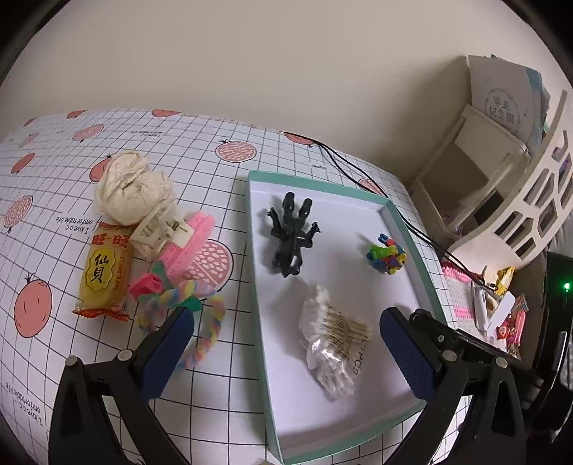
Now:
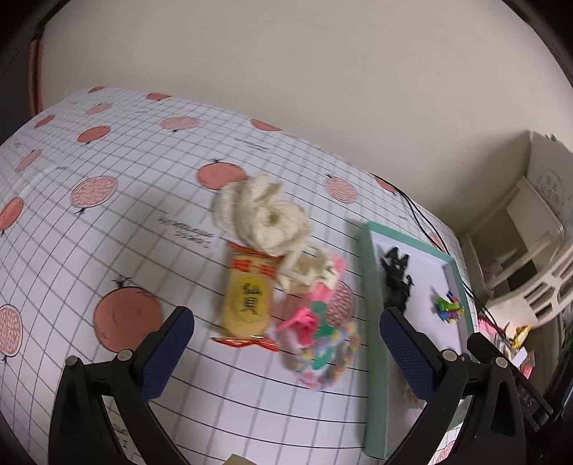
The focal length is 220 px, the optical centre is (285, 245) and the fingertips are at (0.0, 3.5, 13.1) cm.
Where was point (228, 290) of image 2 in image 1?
[86, 265]
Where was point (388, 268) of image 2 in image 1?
[277, 217]
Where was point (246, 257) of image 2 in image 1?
[104, 231]
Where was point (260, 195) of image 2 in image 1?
[122, 171]
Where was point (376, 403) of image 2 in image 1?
[262, 388]
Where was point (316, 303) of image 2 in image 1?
[156, 263]
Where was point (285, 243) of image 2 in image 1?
[142, 211]
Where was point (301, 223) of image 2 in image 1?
[162, 188]
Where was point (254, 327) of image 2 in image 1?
[101, 295]
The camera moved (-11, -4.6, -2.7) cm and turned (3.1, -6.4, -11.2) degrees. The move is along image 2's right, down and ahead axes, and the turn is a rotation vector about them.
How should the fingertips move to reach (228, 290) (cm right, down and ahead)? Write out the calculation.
Match in image 1: (86, 265)
Lens distortion: too large to triangulate
Depth by eye ≈ 17.7 cm
Right of the camera ≈ -4.8 cm
Down from the camera ≈ 3.8 cm
Offset = (right, down, depth) - fingertips = (-4.8, 3.8, 17.7) - (0.0, 3.5, 13.1) = (-4.8, 0.3, 4.6) cm
Between the fingers? no
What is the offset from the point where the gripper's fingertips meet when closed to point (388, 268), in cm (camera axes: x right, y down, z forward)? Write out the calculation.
Match in image 1: (277, 217)
Lens distortion: too large to triangulate
Depth by eye ≈ 25.8 cm
Right of the camera ≈ 13.1 cm
Down from the camera ≈ 2.9 cm
Offset = (right, down, depth) - fingertips = (13.1, 2.9, 25.8) - (0.0, 3.5, 13.1) = (13.1, -0.6, 12.7) cm
Between the fingers? no
